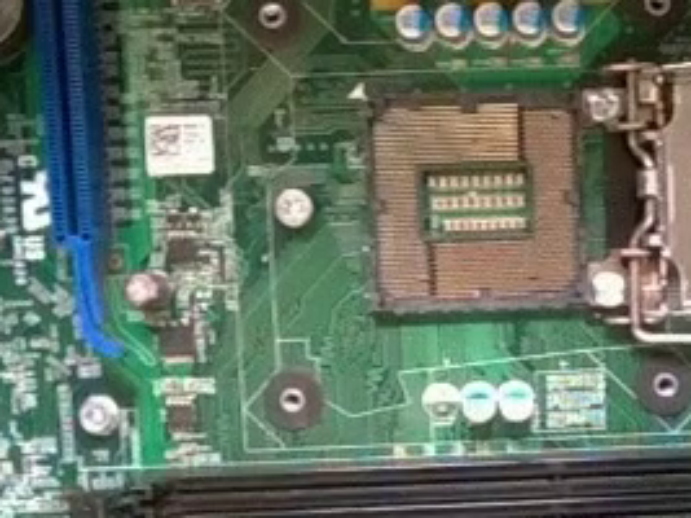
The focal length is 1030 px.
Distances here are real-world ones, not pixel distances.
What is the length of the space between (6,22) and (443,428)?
11.4 centimetres

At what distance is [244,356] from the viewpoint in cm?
20.9

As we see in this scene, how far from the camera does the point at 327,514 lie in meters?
0.201

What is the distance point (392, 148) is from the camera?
0.205m

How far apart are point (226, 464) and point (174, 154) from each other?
0.062 meters

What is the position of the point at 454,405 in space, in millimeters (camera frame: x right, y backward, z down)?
(22, -203, 29)

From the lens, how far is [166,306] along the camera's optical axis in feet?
0.688

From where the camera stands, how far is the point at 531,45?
0.666 feet

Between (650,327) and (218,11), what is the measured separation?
0.344 feet

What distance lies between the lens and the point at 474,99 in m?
0.203

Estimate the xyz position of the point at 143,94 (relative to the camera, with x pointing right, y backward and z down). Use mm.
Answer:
(-39, -213, -31)

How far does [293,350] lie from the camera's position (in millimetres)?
208

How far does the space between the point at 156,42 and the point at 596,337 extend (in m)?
0.104

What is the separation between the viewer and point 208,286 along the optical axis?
0.210m

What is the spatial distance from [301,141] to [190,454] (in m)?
0.066

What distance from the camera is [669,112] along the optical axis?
196 mm

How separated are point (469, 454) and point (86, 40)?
0.356 feet

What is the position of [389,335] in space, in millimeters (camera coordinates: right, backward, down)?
(9, -205, 15)
